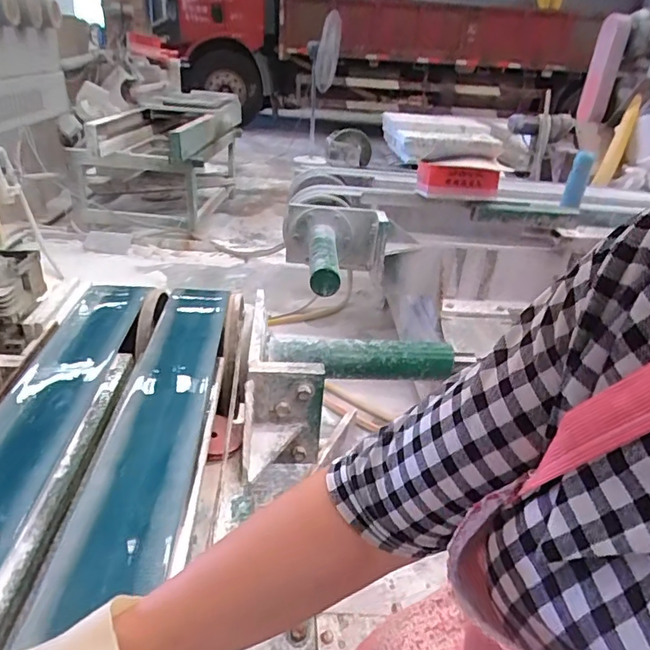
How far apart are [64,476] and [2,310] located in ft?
1.39

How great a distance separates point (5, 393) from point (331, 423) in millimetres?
1343

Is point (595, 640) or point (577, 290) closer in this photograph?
point (595, 640)

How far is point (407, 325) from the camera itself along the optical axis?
93.71 inches

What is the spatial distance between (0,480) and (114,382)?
21.1 centimetres

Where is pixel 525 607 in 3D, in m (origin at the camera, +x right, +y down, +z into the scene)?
(0.089, 0.126, 0.230)

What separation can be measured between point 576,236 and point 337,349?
1.22 metres

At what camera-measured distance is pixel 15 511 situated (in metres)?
0.56

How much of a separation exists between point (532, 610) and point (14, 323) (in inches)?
37.38

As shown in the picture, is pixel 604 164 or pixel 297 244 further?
pixel 604 164

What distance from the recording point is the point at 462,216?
1840mm

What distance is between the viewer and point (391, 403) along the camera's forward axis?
6.951 ft

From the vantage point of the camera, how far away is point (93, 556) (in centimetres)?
51.2

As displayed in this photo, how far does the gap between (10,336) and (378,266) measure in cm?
118.9

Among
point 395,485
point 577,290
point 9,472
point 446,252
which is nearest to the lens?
point 577,290

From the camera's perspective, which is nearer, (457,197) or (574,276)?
(574,276)

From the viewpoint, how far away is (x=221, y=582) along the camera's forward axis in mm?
314

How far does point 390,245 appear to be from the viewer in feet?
6.00

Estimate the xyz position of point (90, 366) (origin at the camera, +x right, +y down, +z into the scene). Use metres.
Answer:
(-0.368, 0.065, 0.813)

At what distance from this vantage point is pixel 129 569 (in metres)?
0.51

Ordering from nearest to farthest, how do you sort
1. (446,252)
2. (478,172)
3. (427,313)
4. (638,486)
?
(638,486)
(478,172)
(446,252)
(427,313)

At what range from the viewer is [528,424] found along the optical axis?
0.24 meters

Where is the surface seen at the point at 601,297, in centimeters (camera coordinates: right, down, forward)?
(11.7, -1.2, 22.0)
